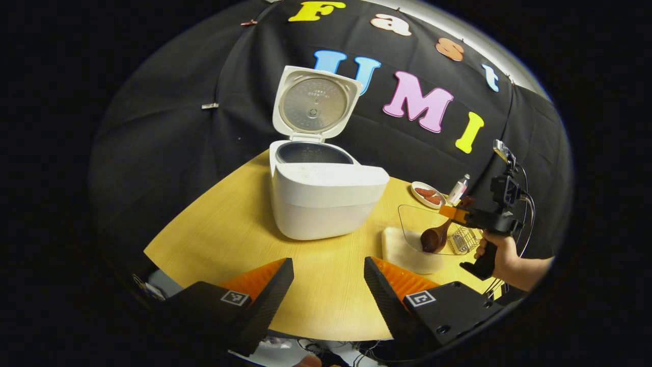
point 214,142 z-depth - 75.4 cm
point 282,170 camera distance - 25.3 cm
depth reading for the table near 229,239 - 29.7 cm
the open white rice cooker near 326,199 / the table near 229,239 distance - 24.2 cm
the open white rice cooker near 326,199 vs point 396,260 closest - the open white rice cooker near 326,199
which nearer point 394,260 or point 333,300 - point 333,300
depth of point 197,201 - 34.9 cm
